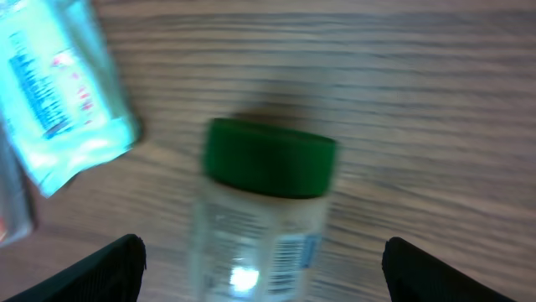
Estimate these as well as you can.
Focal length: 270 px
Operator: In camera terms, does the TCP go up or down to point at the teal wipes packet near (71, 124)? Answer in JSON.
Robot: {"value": "up"}
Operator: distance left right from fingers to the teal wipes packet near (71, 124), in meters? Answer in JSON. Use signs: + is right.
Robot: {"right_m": -0.110}
